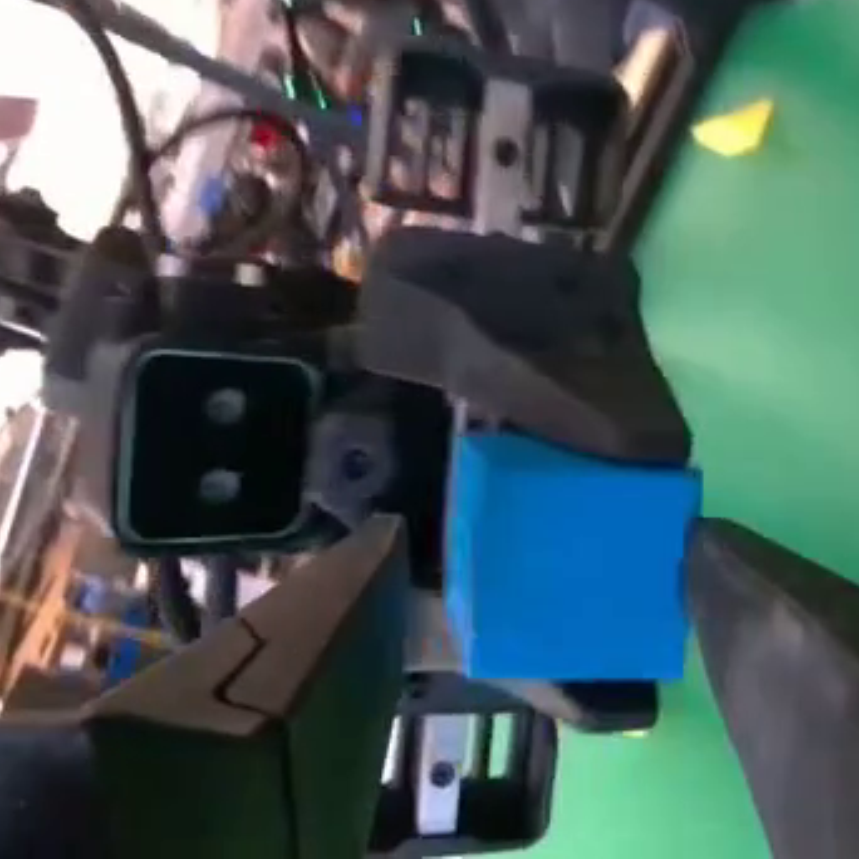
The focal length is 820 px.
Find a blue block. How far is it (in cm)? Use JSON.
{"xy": [568, 521], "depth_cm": 10.7}
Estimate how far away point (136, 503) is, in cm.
16.8
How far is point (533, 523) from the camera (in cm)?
10.6
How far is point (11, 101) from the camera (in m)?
3.615
